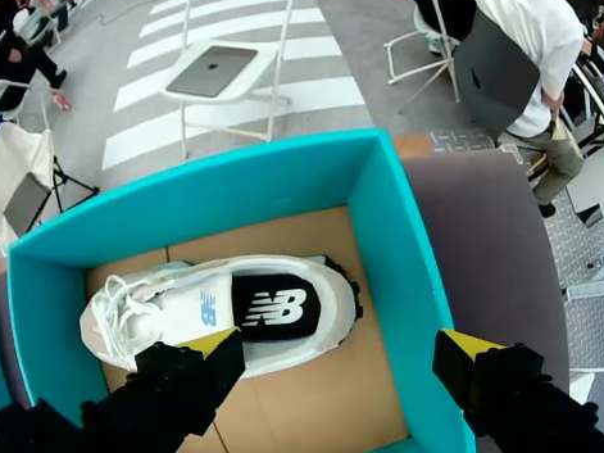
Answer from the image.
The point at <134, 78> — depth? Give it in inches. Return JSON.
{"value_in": 54.6}
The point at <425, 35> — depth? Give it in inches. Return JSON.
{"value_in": 57.5}
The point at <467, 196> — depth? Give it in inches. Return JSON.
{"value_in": 12.3}
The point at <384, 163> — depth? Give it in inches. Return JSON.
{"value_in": 6.7}
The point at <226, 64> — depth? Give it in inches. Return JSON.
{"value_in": 32.0}
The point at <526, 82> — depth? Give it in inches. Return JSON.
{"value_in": 18.1}
